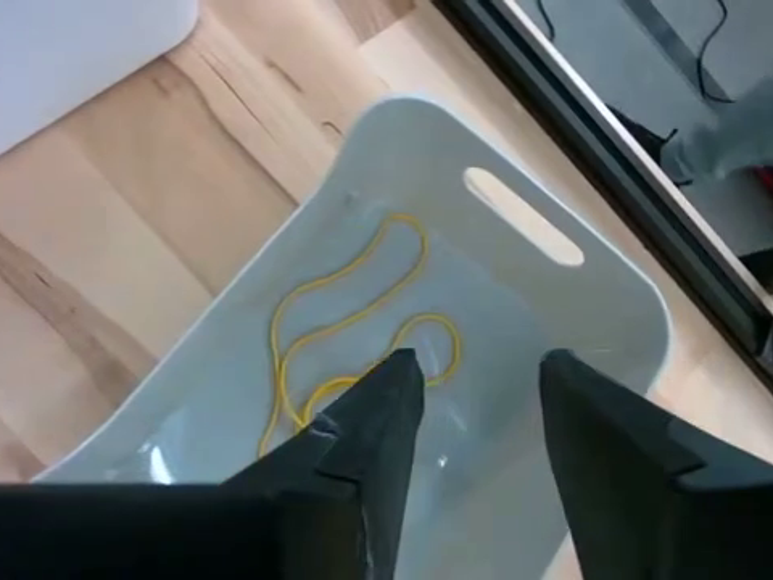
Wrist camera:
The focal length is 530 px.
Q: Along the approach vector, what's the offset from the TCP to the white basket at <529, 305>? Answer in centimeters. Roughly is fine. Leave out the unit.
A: 14
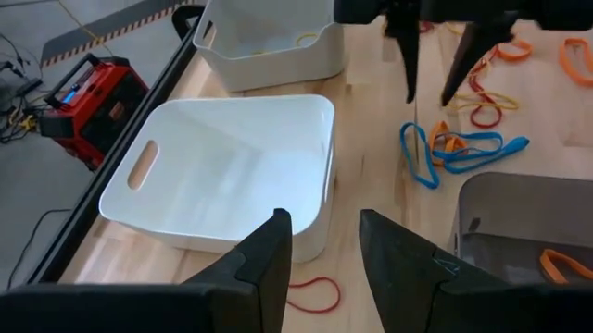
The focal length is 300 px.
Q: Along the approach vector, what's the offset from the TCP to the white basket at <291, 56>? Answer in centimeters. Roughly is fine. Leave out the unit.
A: 31
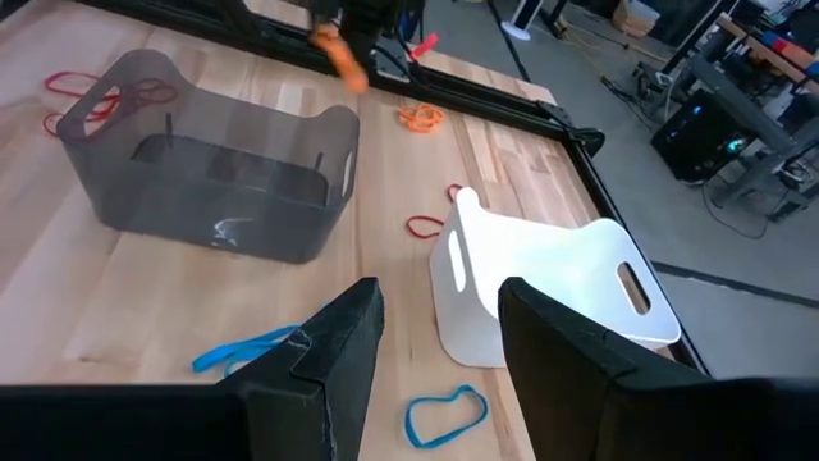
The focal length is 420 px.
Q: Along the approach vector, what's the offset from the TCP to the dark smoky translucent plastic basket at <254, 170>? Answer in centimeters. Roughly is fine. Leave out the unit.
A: 30
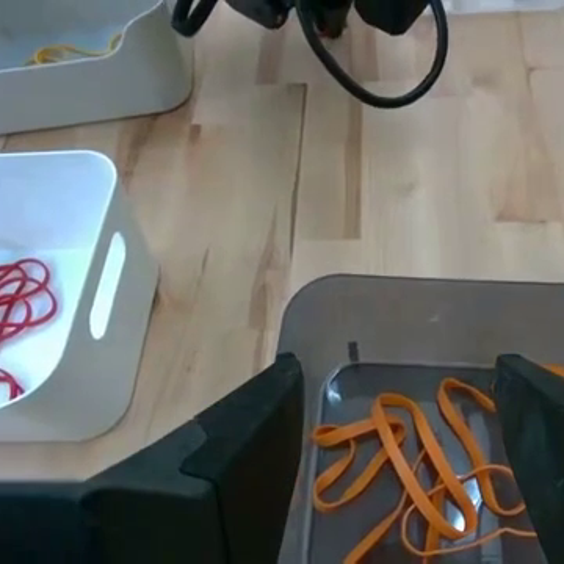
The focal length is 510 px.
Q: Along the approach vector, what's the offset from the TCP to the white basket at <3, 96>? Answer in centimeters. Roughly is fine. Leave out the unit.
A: 28
